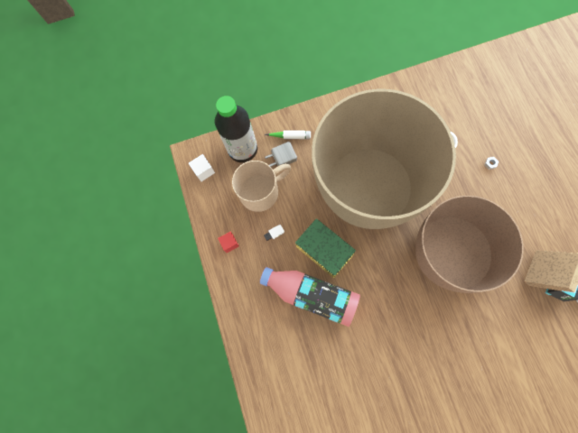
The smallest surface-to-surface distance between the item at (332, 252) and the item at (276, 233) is 33 millimeters.
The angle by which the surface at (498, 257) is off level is 78°.
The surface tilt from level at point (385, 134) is 76°.
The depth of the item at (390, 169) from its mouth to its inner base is 154 millimeters.
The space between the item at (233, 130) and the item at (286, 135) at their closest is 21 millimeters.
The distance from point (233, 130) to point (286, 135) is 142 millimeters.
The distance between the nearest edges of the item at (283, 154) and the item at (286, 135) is 10 millimeters.
